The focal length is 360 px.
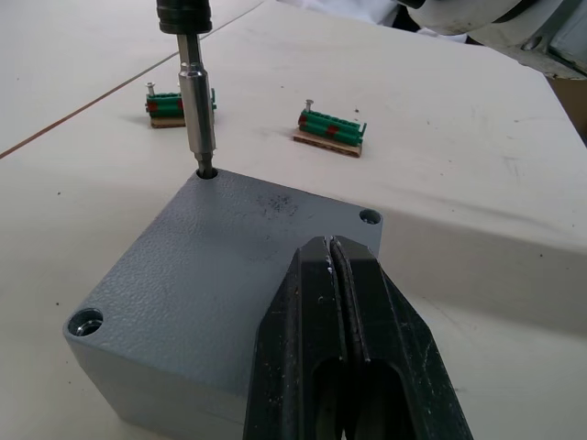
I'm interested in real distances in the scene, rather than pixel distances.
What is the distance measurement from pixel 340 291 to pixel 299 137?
200 mm

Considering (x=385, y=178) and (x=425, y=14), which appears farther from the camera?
(x=385, y=178)

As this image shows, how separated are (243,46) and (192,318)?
0.355 metres

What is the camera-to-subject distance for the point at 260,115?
0.282 meters

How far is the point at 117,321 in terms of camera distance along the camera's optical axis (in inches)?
3.49

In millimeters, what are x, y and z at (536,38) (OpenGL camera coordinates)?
(96, 72, -142)

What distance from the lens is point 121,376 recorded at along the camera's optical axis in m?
0.091

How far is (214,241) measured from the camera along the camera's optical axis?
0.112m

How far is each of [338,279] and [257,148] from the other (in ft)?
0.601

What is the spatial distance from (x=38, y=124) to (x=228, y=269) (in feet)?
0.702

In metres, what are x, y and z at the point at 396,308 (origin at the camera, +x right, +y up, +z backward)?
(0.019, -0.017, -0.069)

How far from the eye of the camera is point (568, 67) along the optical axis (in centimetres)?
14.9

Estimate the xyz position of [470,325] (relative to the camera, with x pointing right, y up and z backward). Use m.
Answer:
(0.082, -0.050, -0.167)

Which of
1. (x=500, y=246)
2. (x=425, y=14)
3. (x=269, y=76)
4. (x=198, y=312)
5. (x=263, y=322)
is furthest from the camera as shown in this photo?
(x=269, y=76)

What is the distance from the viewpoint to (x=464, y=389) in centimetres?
14.5

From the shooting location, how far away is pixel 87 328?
0.088m

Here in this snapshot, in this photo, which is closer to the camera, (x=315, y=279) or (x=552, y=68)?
(x=315, y=279)

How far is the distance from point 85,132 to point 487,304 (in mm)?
260

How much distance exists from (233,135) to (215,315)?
0.186 m

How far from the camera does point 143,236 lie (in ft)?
0.360

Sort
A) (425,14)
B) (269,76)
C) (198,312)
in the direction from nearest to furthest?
(198,312) → (425,14) → (269,76)

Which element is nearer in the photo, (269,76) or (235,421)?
(235,421)

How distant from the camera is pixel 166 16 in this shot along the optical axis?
9.6 centimetres
